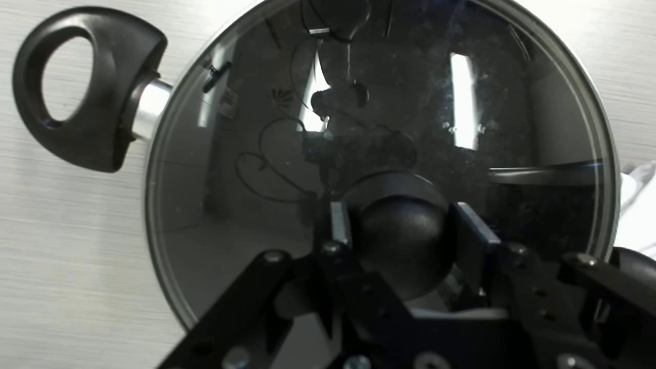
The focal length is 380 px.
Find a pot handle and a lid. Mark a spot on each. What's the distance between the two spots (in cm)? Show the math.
Pot handle: at (87, 139), depth: about 19.0 cm
Lid: at (335, 93), depth: about 19.5 cm
Gap in the image plane: about 12.7 cm
Depth gap = 19.5 - 19.0 = 0.5 cm
Distance = sqrt(gap in the image plane^2 + depth gap^2) = sqrt(12.7^2 + 0.5^2) = 12.7 cm
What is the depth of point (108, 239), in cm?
30.5
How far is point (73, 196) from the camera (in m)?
0.30
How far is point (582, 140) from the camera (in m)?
0.20
